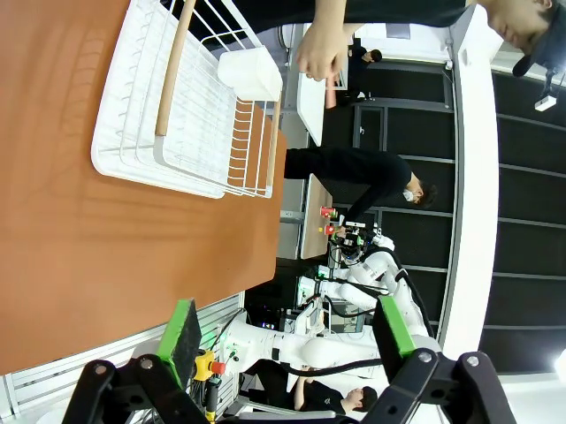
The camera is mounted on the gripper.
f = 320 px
How far back from the lens is pixel 133,270, in m? Format: JSON
=> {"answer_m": 0.488}
Pixel 526,236 vs pixel 259,200, which is nearer the lens? Format: JSON
=> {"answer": "pixel 259,200"}
Which is further off, pixel 46,318 or pixel 485,338? Format: JSON
=> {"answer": "pixel 485,338"}
Find which of pixel 267,74 and pixel 483,70 lies farther from the camera. Format: JSON
=> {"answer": "pixel 483,70"}
How far is it from pixel 267,74 over to pixel 485,338, in m? Format: JSON
=> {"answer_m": 3.931}
What's the length of the vector from pixel 483,70 to pixel 259,200, in m? Format: JSON
=> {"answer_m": 3.802}
